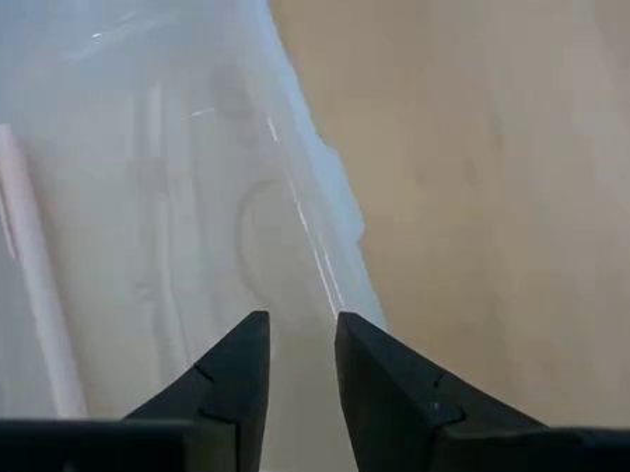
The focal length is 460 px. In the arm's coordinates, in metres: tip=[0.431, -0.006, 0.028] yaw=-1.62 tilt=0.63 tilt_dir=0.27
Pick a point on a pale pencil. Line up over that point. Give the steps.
Pale pencil: pixel (28, 280)
Spot straight below the gripper: (318, 342)
Gap right in the image ≈ -0.099 m
Gap up in the image ≈ 0.022 m
Image right, in the arm's axes = (cos(yaw), sin(yaw)) = (cos(-1.62), sin(-1.62)) = (-0.049, -0.999)
Image up, in the arm's axes = (-sin(yaw), cos(yaw)) = (0.999, -0.049)
Move = gap right · image right + gap up · image up = -0.099 · (-0.049, -0.999) + 0.022 · (0.999, -0.049) = (0.027, 0.098) m
New position = tip + move = (0.431, -0.006) + (0.027, 0.098) = (0.458, 0.092) m
Length of the move = √(0.027² + 0.098²) = 0.102 m
Lined up before moving (within 0.02 m)? 0.102 ≥ 0.02, so no
